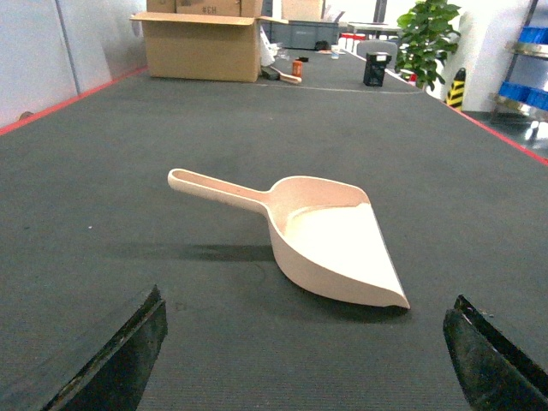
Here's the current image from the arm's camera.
The z-distance from the camera to the point at x=246, y=25 is one thousand three hundred thirty-five millimetres.
The camera depth at the point at x=86, y=107 is one thousand eleven millimetres.
Of the pair the point at x=14, y=128 and the point at x=348, y=241, the one farther out is the point at x=14, y=128.
Measured from the camera, the point at x=513, y=384 is seventy-four millimetres away.
The 3D distance between the point at x=349, y=350 and the point at x=247, y=180 comes to three hundred eighty-nine millimetres.
The camera is separated from the point at x=349, y=350 by three hundred thirty-two millimetres.
